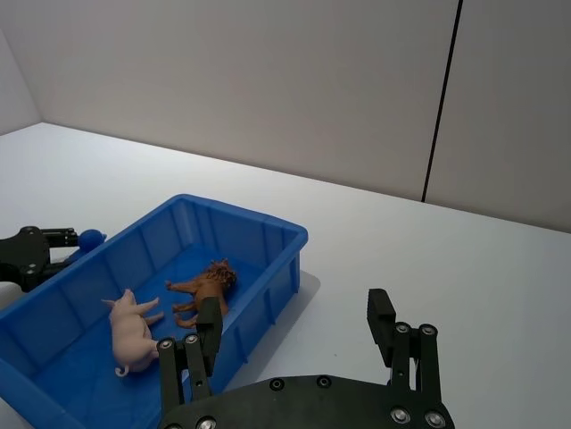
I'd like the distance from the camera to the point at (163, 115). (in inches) 26.7 in
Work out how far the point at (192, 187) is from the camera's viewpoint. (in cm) 58.4 cm
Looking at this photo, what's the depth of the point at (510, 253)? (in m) 0.411 m
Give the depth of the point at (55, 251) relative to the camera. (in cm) 46.9 cm
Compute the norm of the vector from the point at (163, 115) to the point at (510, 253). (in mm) 615 mm
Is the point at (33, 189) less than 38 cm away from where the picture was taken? no
